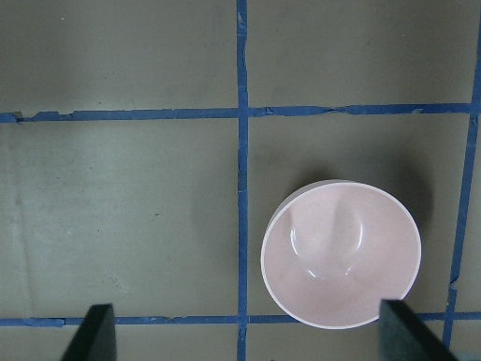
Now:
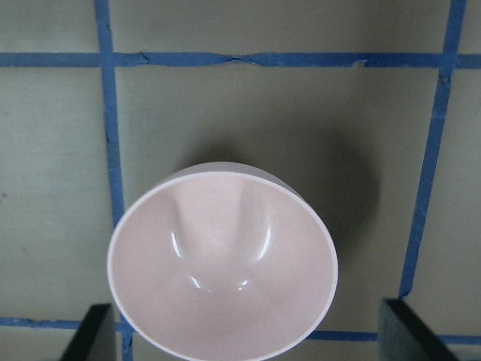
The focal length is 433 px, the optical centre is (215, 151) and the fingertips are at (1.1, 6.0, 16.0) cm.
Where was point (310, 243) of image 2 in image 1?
[395, 237]
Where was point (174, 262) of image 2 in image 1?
[289, 259]
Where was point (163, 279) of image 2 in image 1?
[284, 272]
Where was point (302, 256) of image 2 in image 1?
[387, 249]
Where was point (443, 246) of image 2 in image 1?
[480, 240]
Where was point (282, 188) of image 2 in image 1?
[377, 194]
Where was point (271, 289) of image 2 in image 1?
[362, 276]
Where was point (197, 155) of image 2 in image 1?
[305, 178]
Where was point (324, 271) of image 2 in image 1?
[408, 256]
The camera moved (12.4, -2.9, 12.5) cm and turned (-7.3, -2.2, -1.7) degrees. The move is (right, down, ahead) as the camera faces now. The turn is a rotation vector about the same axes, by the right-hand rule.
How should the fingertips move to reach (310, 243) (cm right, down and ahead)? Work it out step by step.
Same point in image 1: (395, 237)
Lens distortion: small
Without the rotation = (395, 237) rotated by (7.3, 2.2, 1.7) degrees = (410, 187)
Disparity in x = 410 - 310 = 100 px
Pixels from centre = 410 - 215 = 195 px
Depth = (focal length * move right - pixels from centre * move ahead) / disparity = (433 * 12.4 - 195 * 12.5) / 100 = (5369.2 - 2437.5) / 100 = 2931.7 / 100 = 29.3 cm
Right of the camera = (x - centre x) * depth / focal length = (310 - 215) * 29.3 / 433 = 6.4 cm
Down from the camera = (y - centre y) * depth / focal length = (243 - 151) * 29.3 / 433 = 6.2 cm
Offset = (right, down, depth) - fingertips = (6.4, 6.2, 29.3) - (1.1, 6.0, 16.0) = (5.3, 0.2, 13.3) cm
Between the fingers? no
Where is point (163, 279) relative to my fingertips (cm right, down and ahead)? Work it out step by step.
Same point in image 1: (284, 272)
Lens distortion: small
Without the rotation = (284, 272) rotated by (7.3, 2.2, 1.7) degrees = (296, 217)
Disparity in x = 296 - 163 = 133 px
Pixels from centre = 296 - 215 = 81 px
Depth = (focal length * move right - pixels from centre * move ahead) / disparity = (433 * 12.4 - 81 * 12.5) / 133 = (5369.2 - 1012.5) / 133 = 4356.7 / 133 = 32.8 cm
Right of the camera = (x - centre x) * depth / focal length = (163 - 215) * 32.8 / 433 = -3.9 cm
Down from the camera = (y - centre y) * depth / focal length = (279 - 151) * 32.8 / 433 = 9.7 cm
Offset = (right, down, depth) - fingertips = (-3.9, 9.7, 32.8) - (1.1, 6.0, 16.0) = (-5.0, 3.7, 16.8) cm
Between the fingers? no
